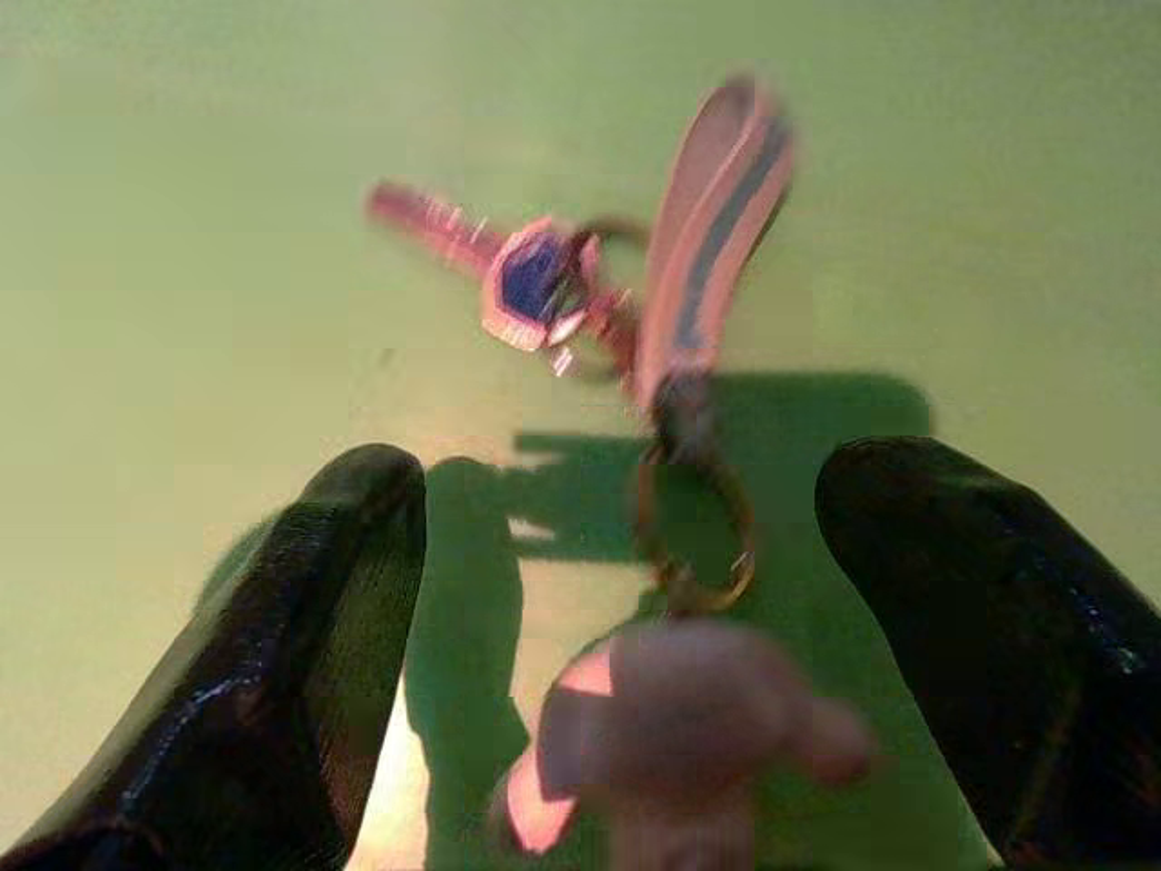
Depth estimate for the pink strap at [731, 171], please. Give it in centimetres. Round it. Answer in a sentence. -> The estimated depth of the pink strap at [731, 171] from the camera is 12 cm.
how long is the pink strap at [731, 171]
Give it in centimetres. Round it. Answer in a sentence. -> The physical length of the pink strap at [731, 171] comes to roughly 5 cm.
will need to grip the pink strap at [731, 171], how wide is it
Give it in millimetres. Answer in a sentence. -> The estimated width of the pink strap at [731, 171] is 15 mm.
